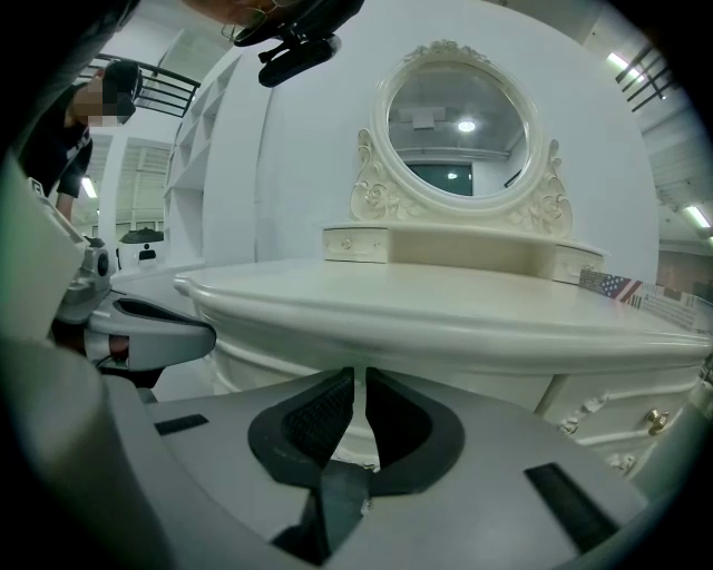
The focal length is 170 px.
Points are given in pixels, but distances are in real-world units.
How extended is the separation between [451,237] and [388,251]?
143mm

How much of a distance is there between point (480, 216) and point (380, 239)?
0.903 feet

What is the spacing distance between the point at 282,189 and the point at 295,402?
75.6 cm

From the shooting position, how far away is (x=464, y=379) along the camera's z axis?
93 mm

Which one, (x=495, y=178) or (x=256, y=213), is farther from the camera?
(x=495, y=178)

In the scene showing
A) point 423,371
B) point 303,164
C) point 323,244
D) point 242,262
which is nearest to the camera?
point 423,371

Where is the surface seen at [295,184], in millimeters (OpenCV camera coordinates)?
(-252, -397, 571)

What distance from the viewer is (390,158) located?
405mm

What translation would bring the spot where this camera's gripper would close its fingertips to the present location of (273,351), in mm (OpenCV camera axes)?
(-62, -2, 13)

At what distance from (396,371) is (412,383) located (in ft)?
0.060

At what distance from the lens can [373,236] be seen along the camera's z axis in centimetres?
36.3

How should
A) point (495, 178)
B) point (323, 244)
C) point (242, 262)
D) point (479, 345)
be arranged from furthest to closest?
point (495, 178) → point (242, 262) → point (323, 244) → point (479, 345)

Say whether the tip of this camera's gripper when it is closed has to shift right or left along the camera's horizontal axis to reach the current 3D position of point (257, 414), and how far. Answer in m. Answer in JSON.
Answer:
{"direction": "left", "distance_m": 0.033}

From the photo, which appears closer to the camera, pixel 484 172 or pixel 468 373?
pixel 468 373

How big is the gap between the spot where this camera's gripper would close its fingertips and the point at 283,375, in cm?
6.2

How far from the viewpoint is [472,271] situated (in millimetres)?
323

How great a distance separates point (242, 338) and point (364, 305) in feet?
0.379

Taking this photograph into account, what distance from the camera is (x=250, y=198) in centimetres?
62.6

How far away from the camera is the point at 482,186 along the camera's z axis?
282.9cm

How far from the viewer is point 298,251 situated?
2.029ft

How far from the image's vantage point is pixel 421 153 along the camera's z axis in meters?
3.119

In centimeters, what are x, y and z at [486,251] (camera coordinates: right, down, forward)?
(28.4, -8.1, 32.6)

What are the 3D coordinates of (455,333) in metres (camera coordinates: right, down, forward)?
(0.044, 0.022, 0.071)

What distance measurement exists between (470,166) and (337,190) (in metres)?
4.128

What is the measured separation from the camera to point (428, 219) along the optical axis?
0.415 metres

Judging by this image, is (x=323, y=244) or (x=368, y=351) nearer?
(x=368, y=351)

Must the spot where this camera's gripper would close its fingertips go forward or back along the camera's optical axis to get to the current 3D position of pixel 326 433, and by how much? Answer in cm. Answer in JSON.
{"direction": "back", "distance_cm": 3.3}
